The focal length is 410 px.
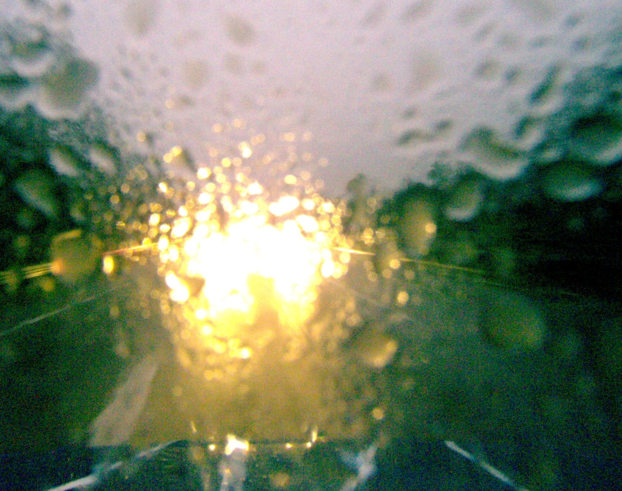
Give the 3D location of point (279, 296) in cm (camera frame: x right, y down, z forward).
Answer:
(-83, 124, 1005)

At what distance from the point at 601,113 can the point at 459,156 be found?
32.2 m

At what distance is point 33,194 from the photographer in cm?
2401

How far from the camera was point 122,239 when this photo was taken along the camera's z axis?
122 ft

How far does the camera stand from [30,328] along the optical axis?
6.72 metres

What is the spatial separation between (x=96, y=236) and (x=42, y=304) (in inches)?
1079

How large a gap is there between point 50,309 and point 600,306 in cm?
1109

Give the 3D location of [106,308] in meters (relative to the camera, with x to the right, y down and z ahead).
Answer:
(-4.58, 1.42, 8.58)

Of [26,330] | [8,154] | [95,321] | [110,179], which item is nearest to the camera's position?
[26,330]

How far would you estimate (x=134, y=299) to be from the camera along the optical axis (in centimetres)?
946

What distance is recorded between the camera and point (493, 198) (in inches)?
532

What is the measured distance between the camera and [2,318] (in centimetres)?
740

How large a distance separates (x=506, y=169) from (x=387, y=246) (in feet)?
34.9

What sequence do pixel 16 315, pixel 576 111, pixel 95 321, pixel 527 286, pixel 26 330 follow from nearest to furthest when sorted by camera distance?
pixel 26 330
pixel 95 321
pixel 16 315
pixel 527 286
pixel 576 111

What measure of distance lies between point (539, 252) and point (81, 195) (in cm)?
7333

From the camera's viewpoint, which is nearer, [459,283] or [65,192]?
[459,283]

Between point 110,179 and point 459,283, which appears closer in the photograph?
point 459,283

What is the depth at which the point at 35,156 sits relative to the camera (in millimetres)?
23536

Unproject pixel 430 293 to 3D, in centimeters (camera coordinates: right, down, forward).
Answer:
(270, 112, 1042)

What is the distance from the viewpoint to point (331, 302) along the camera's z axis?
366 inches

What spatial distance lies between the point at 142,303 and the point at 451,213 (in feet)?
32.3

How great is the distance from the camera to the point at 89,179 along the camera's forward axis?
60.9 meters

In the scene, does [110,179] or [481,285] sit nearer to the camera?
[481,285]
